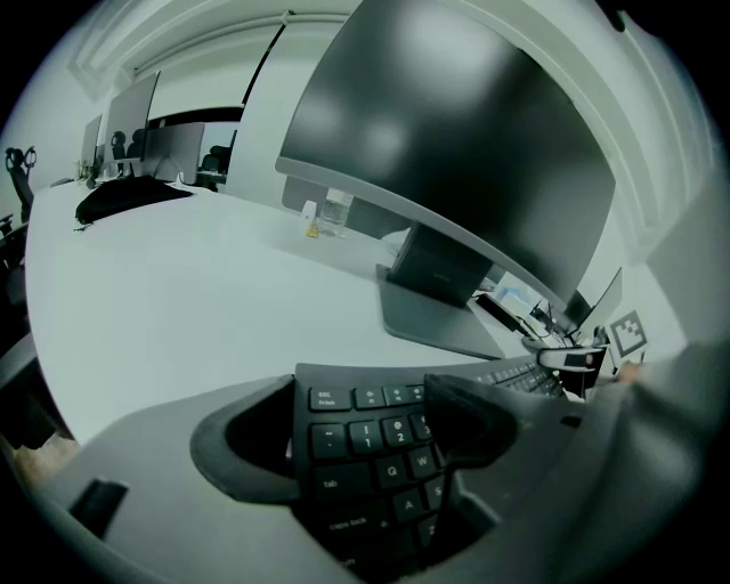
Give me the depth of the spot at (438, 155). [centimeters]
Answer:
About 14.1 cm
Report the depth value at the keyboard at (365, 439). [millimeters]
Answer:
About 71 mm
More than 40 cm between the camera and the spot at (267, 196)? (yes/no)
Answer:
Yes
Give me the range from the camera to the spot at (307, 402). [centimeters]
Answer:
About 7.6 cm
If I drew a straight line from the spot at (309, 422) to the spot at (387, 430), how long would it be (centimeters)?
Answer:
About 4.1 cm
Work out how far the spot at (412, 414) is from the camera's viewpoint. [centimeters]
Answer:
About 9.0 cm
